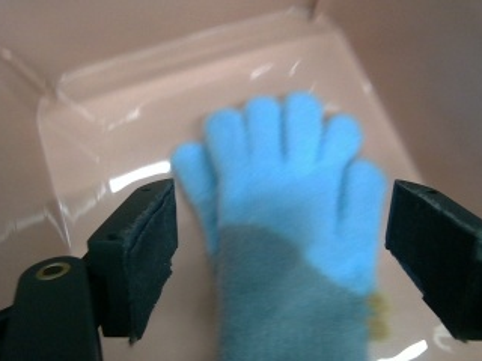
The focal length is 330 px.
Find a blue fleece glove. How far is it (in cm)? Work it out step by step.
Pixel: (289, 218)
Edges: (202, 226), (380, 226)
Apparent size = 380 − 202 = 178 px
True size ≈ 8.3 cm
Distance = focal length × true size ÷ apparent size = 330 × 8.3 ÷ 178 = 15.4 cm
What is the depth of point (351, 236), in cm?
14.0
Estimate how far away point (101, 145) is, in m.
0.170
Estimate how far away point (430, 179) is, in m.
0.170
